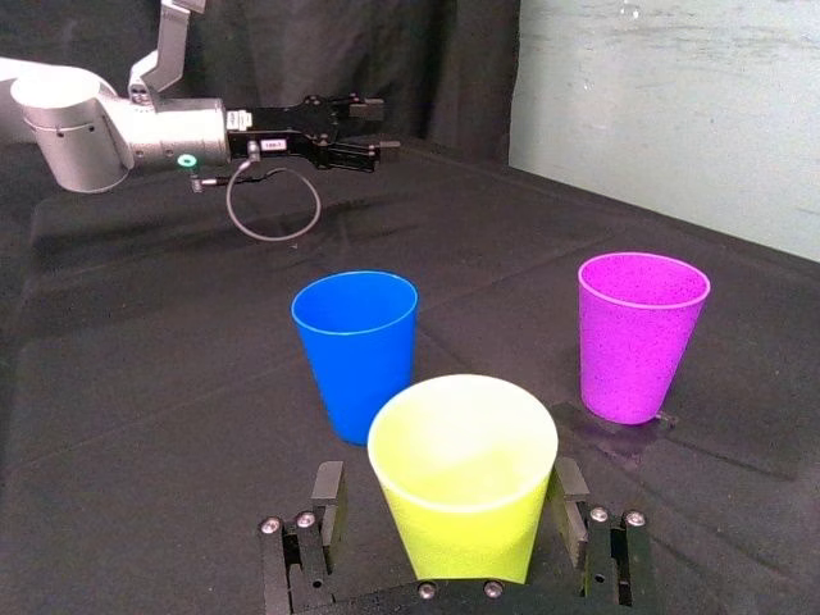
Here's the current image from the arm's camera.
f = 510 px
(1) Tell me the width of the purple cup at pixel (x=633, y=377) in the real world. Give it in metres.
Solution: Around 0.052 m.
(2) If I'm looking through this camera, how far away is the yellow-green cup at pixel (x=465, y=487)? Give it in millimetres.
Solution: Around 185 mm.
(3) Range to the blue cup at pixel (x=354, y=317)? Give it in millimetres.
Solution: Around 292 mm.
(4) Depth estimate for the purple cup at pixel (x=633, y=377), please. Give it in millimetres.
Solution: Around 259 mm.
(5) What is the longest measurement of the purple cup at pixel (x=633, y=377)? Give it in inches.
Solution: Around 3.7 in.
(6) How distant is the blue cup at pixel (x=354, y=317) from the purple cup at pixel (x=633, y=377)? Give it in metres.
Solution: Around 0.154 m.
